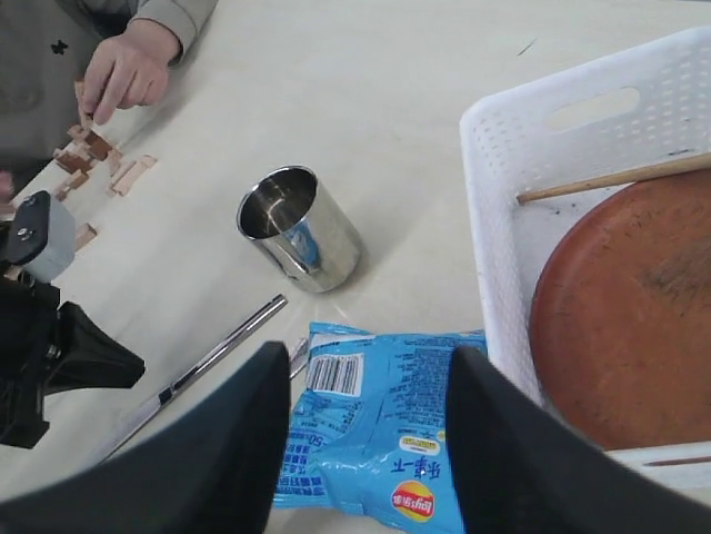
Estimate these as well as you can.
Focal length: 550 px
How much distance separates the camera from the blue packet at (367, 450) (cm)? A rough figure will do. 28 cm or so.
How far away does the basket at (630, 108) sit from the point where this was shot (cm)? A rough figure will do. That's 33 cm.
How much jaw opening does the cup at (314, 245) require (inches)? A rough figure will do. Roughly 2 in.
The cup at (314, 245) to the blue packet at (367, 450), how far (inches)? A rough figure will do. That's roughly 6 in.
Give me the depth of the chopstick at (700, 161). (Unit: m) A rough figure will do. Its depth is about 0.27 m.
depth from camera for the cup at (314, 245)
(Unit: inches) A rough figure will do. Approximately 15 in.
